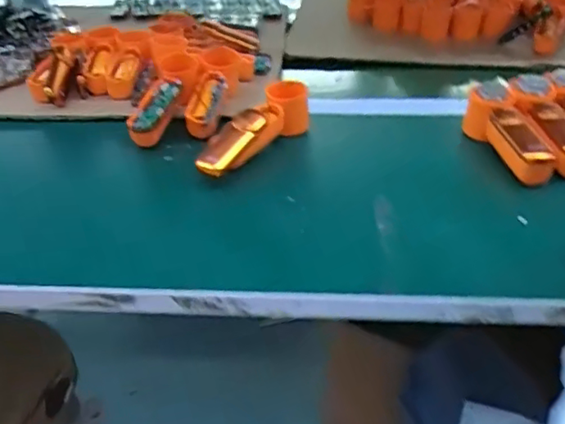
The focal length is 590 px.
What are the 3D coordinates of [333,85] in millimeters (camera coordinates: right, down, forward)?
(67, -165, 777)

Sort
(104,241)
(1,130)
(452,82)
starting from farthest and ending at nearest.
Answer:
(452,82) > (104,241) > (1,130)

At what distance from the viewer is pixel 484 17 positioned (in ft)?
2.744

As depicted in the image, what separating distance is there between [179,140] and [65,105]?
0.154m

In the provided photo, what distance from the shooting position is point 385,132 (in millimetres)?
643

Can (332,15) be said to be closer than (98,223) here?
No

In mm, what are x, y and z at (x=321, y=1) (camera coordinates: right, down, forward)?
(59, -317, 894)

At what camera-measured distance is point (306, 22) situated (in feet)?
2.921

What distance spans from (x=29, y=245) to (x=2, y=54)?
0.793 feet

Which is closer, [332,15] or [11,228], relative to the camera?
[11,228]

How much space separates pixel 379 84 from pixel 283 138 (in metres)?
0.254

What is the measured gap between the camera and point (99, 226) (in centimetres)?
67.1

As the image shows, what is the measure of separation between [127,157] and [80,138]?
5.6 centimetres

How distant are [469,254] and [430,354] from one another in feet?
0.417

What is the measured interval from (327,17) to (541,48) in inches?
12.70

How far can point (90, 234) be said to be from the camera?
67.9 centimetres

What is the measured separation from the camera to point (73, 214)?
66.4 cm

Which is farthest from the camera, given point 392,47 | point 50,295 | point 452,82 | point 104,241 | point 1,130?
point 392,47

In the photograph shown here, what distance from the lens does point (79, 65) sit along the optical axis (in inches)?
25.50

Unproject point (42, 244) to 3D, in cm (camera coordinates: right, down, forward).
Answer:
(-27.6, 3.7, 68.4)

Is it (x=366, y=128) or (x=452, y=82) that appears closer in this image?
(x=366, y=128)

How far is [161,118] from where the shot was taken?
55.9 cm

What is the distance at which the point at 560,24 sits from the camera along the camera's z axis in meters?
0.794
